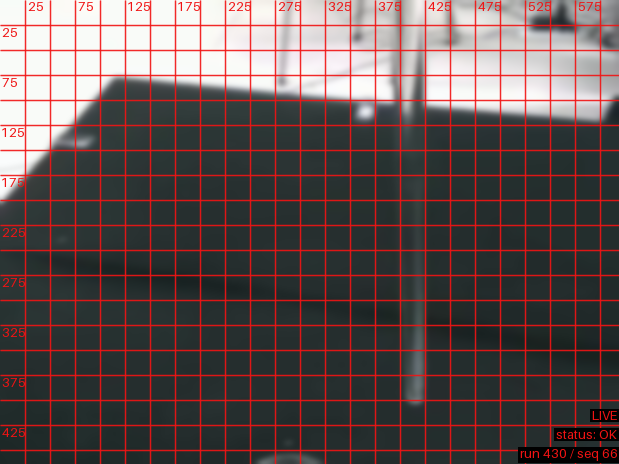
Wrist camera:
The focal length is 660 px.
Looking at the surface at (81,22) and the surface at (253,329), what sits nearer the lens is the surface at (253,329).
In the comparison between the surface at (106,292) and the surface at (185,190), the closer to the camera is the surface at (106,292).
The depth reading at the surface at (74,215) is 67.9 centimetres.
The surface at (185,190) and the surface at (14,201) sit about 17.7 centimetres from each other.
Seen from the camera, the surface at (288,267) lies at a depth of 61.4 centimetres.
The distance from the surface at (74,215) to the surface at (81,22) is 239.5 centimetres.
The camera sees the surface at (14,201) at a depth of 69.8 centimetres.
